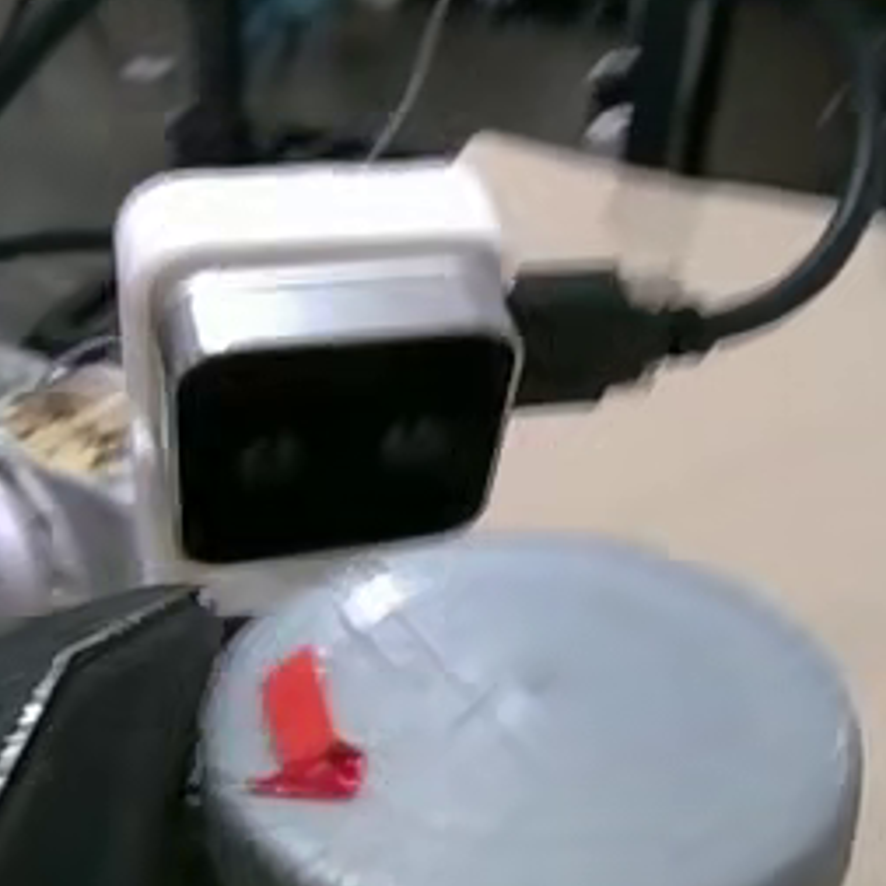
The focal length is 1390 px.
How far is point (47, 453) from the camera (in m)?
0.270
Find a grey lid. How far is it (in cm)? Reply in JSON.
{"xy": [600, 821], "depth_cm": 8.7}
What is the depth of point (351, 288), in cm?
15.9
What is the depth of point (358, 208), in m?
0.163
